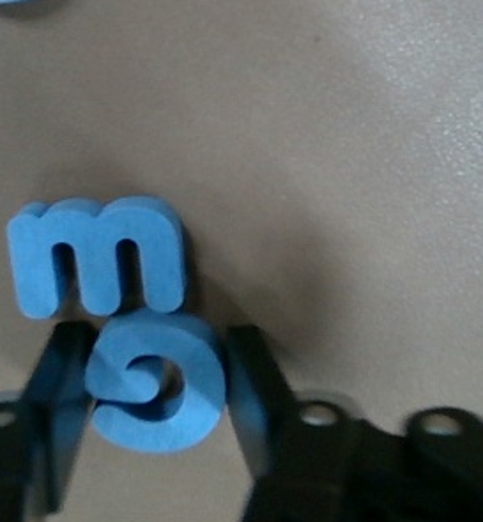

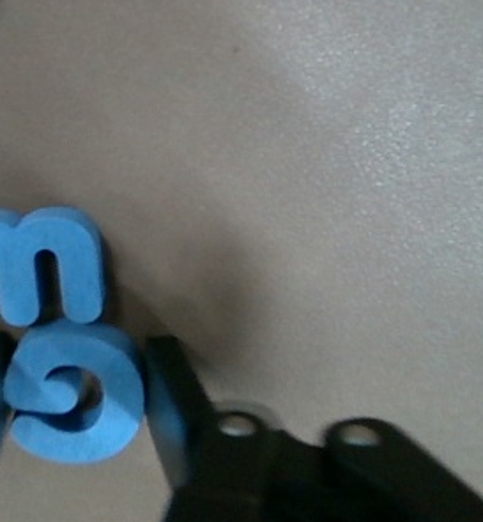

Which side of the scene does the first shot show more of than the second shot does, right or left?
left

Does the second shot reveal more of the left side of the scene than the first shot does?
no

